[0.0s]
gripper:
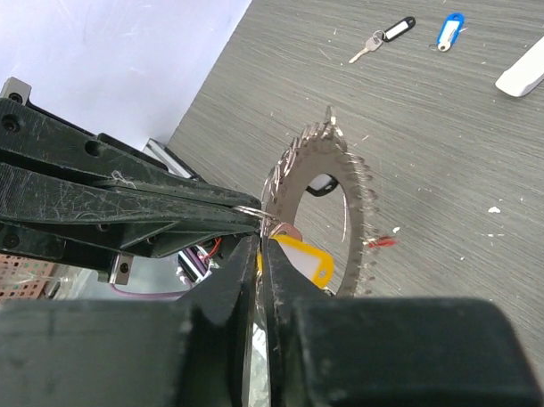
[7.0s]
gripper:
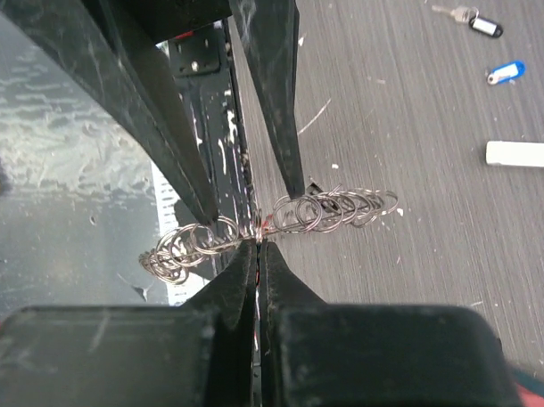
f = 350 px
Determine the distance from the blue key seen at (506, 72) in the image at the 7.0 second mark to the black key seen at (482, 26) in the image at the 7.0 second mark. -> Looks like 75 mm.
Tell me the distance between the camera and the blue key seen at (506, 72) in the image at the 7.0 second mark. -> That's 486 mm.
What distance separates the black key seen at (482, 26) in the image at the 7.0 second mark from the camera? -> It's 495 mm away.
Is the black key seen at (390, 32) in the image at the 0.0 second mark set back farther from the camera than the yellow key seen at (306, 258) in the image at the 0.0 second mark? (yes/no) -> yes
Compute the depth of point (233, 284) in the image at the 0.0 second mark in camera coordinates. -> 93 mm.
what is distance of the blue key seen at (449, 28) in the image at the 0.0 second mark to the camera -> It's about 457 mm away.
